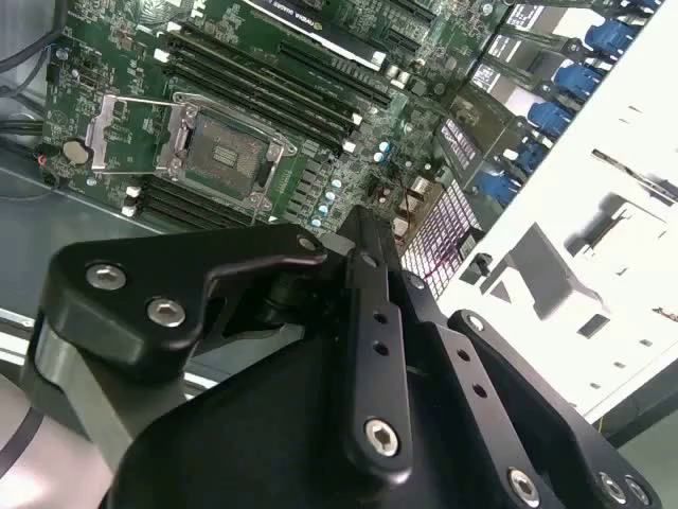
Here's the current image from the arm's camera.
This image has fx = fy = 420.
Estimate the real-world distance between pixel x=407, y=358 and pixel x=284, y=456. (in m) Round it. Looks like 0.05 metres.
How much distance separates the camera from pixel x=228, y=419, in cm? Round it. That's 6 centimetres.
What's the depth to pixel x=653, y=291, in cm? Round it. About 42 centimetres.
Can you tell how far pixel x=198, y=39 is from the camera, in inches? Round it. It's 12 inches away.
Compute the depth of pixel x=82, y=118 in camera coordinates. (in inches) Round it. Looks like 13 inches.
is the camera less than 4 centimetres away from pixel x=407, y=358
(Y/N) N
